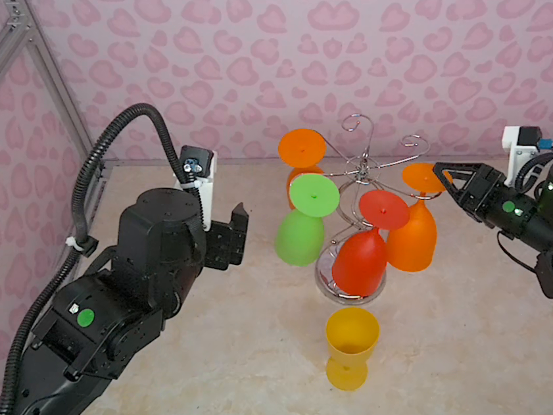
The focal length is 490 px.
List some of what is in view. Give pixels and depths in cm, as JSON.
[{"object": "red plastic wine glass", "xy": [360, 258], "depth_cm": 76.5}, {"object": "yellow plastic wine glass", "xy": [353, 332], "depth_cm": 82.0}, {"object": "chrome wire wine glass rack", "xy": [362, 176], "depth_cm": 77.4}, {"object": "green plastic wine glass", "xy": [299, 233], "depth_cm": 79.4}]
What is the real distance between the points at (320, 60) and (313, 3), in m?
0.129
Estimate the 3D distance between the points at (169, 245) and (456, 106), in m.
0.889
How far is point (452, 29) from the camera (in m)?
1.003
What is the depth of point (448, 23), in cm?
99.6
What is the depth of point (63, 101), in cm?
109.0
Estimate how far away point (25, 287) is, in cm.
98.6
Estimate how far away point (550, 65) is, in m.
1.068
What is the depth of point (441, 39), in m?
1.020
